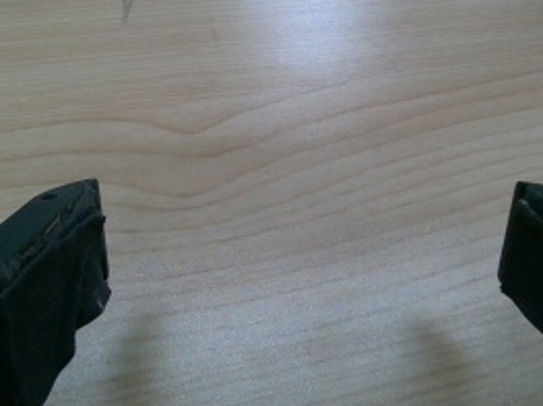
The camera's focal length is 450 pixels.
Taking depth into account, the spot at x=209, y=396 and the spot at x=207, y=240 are 41 mm apart.
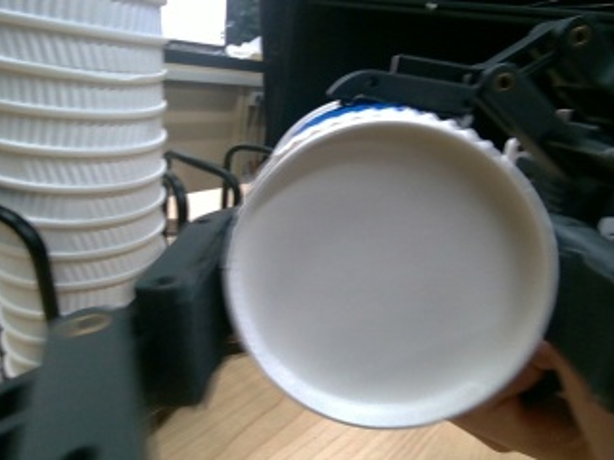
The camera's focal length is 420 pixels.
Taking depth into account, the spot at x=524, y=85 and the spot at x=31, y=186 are 180 mm apart.
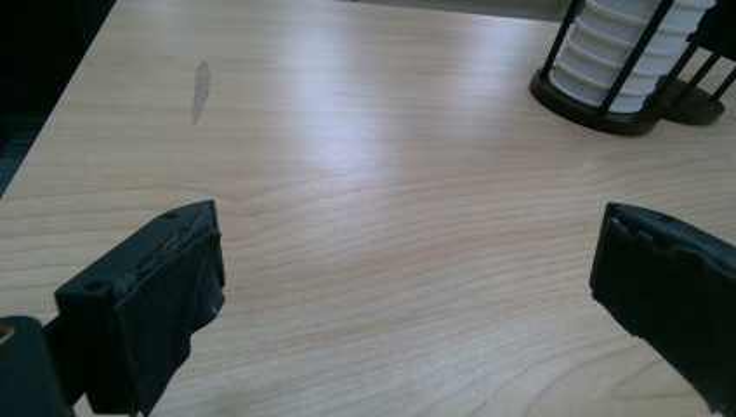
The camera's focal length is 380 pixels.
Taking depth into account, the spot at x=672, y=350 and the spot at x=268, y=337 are 110 mm apart.
